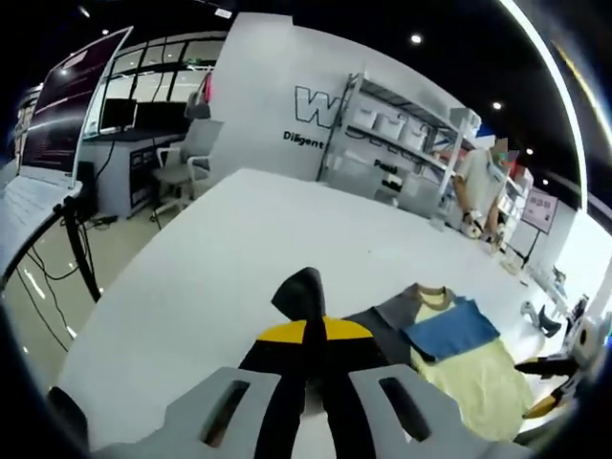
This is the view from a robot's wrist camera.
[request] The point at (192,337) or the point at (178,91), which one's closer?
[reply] The point at (192,337).
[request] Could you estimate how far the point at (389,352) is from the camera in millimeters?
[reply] Roughly 238 millimeters.
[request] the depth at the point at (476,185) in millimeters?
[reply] I'd estimate 1129 millimeters.
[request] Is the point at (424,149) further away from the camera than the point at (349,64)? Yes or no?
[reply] Yes
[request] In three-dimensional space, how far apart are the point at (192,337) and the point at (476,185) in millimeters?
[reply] roughly 1739 millimeters
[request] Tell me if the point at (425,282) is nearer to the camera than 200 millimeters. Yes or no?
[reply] No
